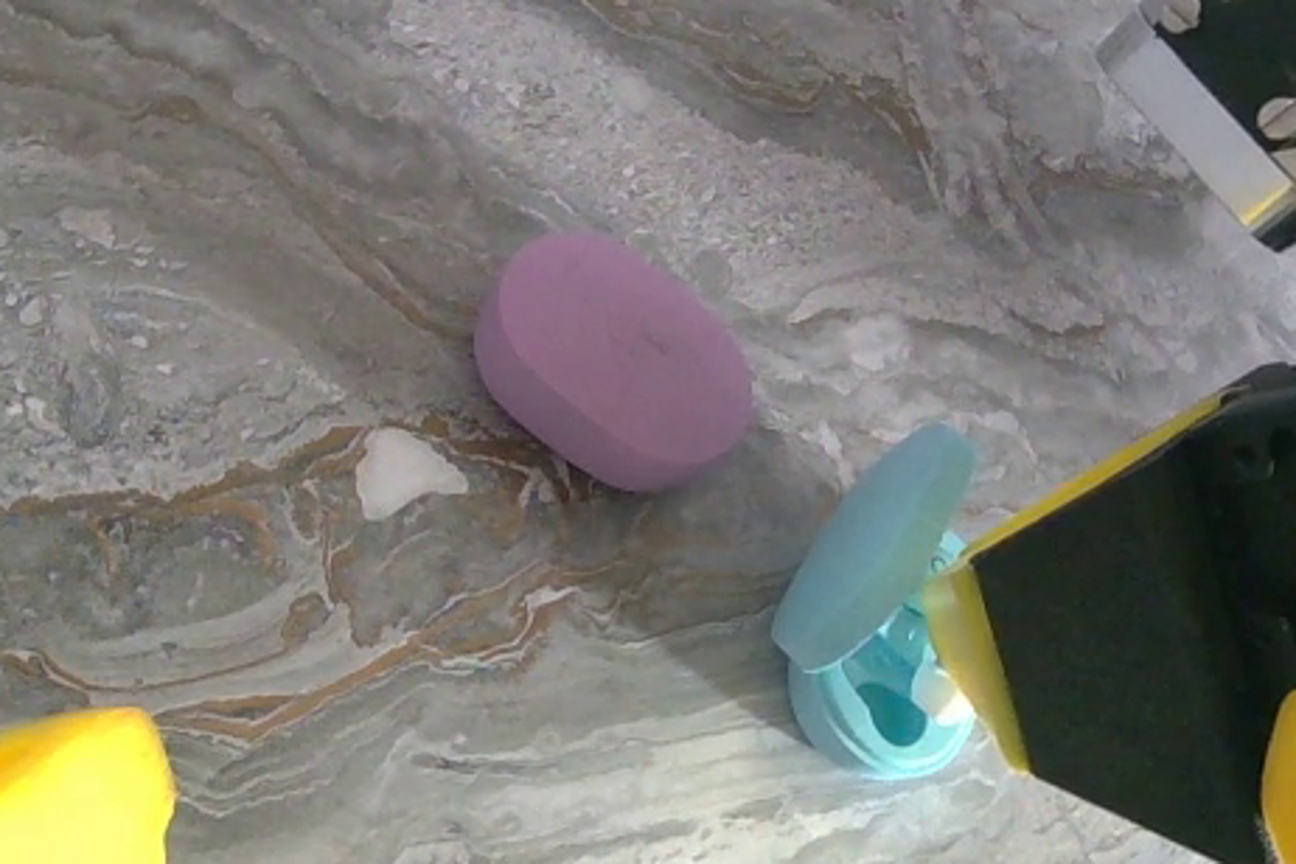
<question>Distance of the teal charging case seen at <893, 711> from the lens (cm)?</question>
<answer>22.3 centimetres</answer>
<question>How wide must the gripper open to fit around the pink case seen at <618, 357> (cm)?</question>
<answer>5.8 centimetres</answer>
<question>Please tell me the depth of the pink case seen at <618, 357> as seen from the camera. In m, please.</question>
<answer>0.219 metres</answer>
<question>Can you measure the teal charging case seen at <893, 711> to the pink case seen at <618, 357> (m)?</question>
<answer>0.091 metres</answer>
